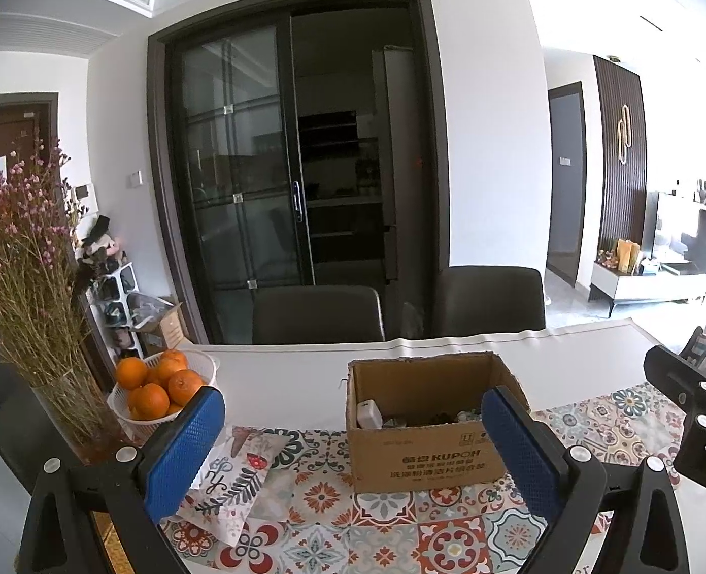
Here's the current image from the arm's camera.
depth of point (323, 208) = 301 cm
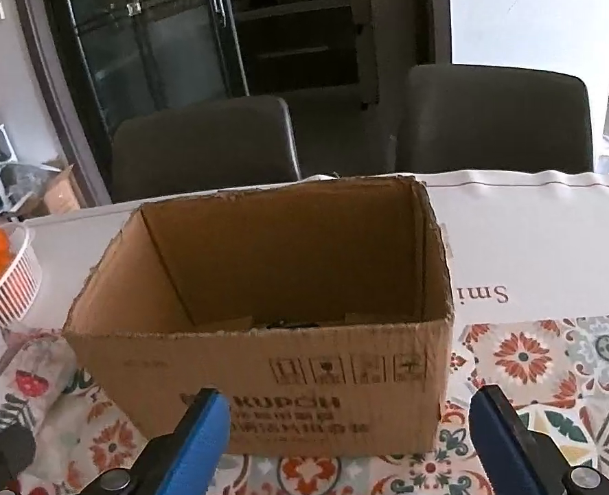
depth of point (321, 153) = 227 cm
